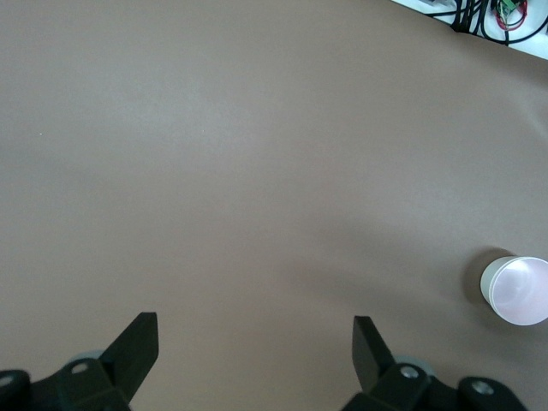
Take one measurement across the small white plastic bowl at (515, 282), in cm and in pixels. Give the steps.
Real size: about 11.5 cm
Edges: (514, 256), (514, 324)
Apparent size = 324 - 256 = 68 px
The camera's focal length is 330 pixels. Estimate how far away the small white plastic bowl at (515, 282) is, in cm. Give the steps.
Distance = focal length * real size / apparent size = 330 * 11.5 / 68 = 55.8 cm
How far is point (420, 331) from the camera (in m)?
0.604
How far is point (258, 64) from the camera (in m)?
0.564
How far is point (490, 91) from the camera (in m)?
0.570
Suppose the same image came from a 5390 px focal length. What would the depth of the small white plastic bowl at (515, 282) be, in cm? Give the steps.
Distance = focal length * real size / apparent size = 5390 * 11.5 / 68 = 911.5 cm
